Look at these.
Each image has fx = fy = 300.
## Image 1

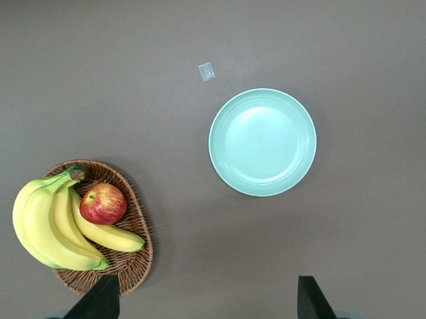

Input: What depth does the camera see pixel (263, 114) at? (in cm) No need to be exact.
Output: approximately 57 centimetres
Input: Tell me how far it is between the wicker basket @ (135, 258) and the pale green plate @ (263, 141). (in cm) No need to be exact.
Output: approximately 34 centimetres
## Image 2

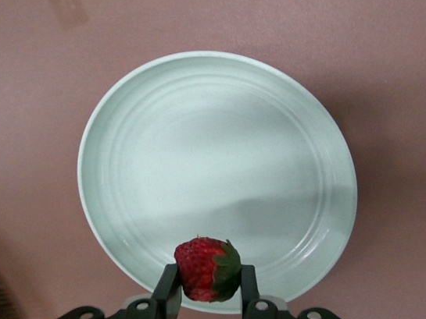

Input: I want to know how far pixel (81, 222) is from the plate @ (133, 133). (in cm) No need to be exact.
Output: approximately 10 centimetres
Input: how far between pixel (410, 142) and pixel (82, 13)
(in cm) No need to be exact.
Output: approximately 24 centimetres
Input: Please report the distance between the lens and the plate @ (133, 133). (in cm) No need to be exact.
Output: approximately 23 centimetres
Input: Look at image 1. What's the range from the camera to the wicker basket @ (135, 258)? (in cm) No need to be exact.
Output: approximately 59 centimetres
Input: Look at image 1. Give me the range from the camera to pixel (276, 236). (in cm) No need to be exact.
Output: approximately 59 centimetres
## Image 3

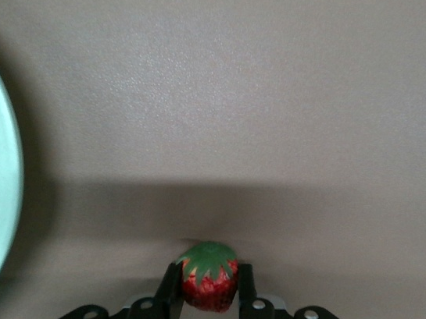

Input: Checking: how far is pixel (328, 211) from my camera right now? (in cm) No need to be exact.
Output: approximately 16 centimetres
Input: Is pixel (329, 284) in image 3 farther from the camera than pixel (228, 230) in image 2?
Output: no
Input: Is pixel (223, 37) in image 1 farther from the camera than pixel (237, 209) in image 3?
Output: yes
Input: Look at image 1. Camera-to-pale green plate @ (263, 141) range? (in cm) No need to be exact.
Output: approximately 57 centimetres
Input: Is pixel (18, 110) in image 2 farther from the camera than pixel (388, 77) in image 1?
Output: no
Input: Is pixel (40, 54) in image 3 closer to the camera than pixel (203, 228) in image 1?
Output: yes
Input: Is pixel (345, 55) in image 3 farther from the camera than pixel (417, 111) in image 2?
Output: no
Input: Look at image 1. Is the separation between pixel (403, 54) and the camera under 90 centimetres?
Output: yes
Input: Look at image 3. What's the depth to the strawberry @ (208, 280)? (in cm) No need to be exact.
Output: approximately 14 centimetres
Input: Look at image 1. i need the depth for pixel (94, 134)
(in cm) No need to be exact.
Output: approximately 59 centimetres
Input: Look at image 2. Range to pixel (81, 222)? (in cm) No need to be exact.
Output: approximately 27 centimetres
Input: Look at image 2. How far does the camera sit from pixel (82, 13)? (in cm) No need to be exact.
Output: approximately 22 centimetres
